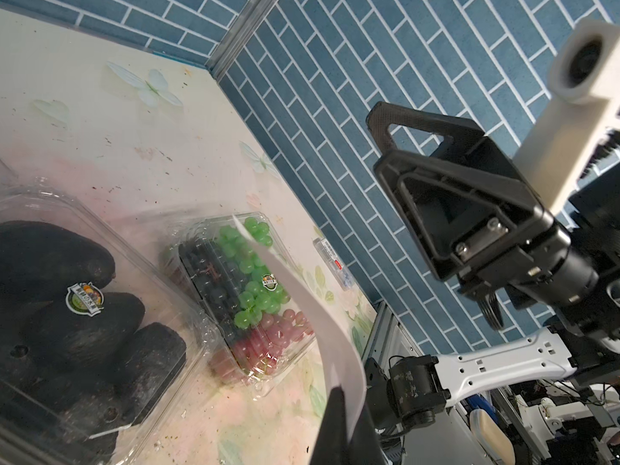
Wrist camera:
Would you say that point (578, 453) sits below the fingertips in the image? Yes.
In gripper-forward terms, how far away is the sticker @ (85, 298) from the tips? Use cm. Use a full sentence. The fingertips would draw even with the sticker @ (85, 298) after a forward move of 10.2 centimeters.
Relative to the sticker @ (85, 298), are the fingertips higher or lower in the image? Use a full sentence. In the image, the fingertips appear lower than the sticker @ (85, 298).
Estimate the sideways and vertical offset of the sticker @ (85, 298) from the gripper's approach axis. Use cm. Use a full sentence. In the gripper's frame, pointing the fingers straight at the sticker @ (85, 298) calls for a shift of 18.8 centimeters left and 4.9 centimeters down.
